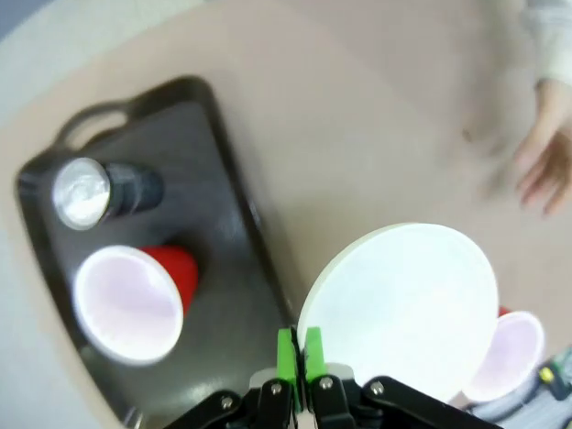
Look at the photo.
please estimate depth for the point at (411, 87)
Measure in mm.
About 324 mm
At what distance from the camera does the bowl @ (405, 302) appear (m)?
About 0.159 m
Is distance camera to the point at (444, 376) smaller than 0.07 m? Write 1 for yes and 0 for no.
0
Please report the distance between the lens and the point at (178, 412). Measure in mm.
About 345 mm
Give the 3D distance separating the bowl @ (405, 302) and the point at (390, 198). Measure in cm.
About 19.2 cm
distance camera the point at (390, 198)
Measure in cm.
About 33.5 cm
